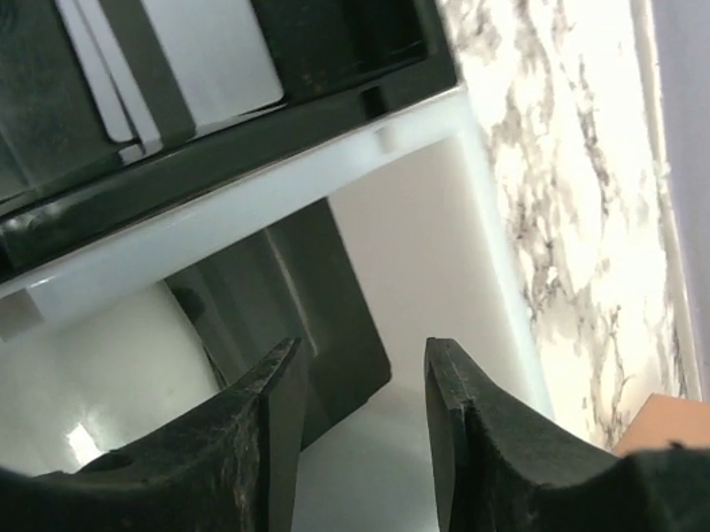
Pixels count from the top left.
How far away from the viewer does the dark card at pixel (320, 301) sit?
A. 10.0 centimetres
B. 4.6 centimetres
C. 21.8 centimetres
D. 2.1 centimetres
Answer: C. 21.8 centimetres
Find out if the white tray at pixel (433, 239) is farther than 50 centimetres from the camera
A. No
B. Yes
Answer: A. No
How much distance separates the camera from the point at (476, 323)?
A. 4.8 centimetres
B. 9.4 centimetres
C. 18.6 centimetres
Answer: C. 18.6 centimetres
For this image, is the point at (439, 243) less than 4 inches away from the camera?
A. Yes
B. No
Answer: B. No
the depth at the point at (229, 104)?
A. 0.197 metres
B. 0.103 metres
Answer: A. 0.197 metres
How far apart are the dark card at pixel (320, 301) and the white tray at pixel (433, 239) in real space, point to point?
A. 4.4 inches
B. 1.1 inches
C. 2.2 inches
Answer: C. 2.2 inches
